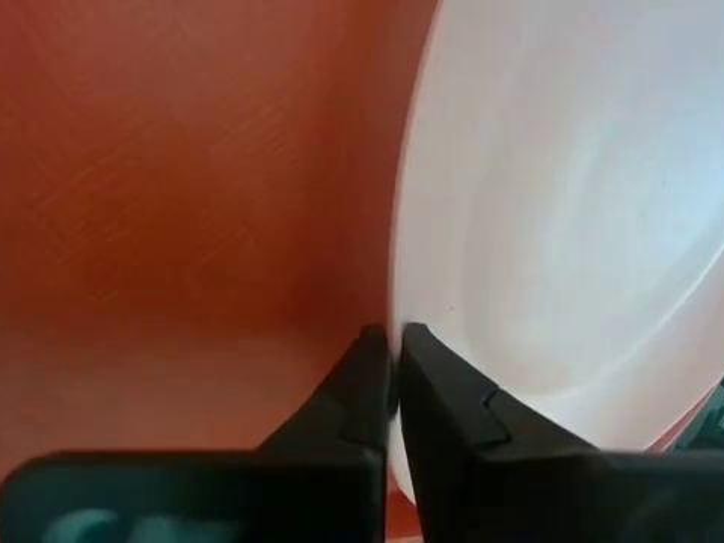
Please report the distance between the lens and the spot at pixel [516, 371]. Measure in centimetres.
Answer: approximately 16.8 centimetres
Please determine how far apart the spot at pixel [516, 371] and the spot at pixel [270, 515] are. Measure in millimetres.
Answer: approximately 146 millimetres
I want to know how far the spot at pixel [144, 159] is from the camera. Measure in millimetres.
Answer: approximately 73 millimetres
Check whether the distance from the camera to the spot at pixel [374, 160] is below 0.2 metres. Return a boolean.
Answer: true
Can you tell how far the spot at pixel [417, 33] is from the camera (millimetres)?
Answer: approximately 93 millimetres
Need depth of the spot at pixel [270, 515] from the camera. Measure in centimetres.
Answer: approximately 3.5 centimetres
